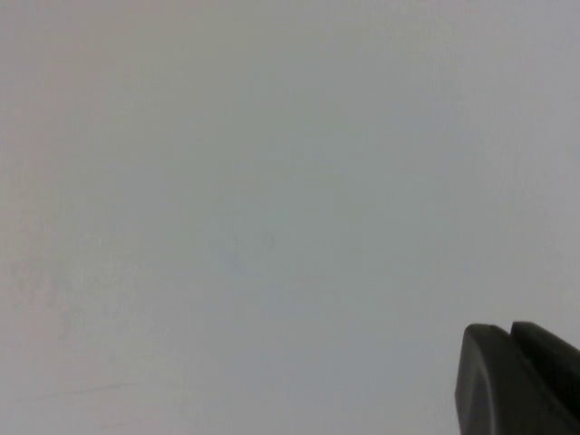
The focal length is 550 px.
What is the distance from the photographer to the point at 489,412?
88 mm

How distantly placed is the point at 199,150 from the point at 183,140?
13mm

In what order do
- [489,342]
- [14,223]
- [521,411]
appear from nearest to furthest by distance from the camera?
[521,411]
[489,342]
[14,223]

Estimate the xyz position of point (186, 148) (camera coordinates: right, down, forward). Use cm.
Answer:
(-7.2, -5.1, 37.4)

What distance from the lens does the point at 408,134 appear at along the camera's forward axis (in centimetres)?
37.8

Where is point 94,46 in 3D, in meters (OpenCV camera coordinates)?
(-0.134, -0.120, 0.378)

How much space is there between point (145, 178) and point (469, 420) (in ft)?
1.000

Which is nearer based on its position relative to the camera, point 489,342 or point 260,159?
point 489,342

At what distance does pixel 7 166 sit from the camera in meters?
0.372

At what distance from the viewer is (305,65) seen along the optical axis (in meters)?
0.380

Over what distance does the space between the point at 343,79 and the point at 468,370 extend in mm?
299

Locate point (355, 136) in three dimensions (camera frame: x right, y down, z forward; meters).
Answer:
(0.043, -0.059, 0.377)

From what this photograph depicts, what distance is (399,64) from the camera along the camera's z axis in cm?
38.2

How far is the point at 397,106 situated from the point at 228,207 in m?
0.135

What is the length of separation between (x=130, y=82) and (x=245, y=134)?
0.279ft

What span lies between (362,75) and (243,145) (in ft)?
0.311

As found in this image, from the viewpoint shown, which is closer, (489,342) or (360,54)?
(489,342)

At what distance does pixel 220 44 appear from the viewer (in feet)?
1.247

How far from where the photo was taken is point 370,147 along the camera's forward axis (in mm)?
376

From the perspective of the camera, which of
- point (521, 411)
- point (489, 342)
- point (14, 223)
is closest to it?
point (521, 411)

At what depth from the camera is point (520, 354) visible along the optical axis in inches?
3.85

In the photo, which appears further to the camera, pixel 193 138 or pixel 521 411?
pixel 193 138

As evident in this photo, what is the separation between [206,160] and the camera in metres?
0.374
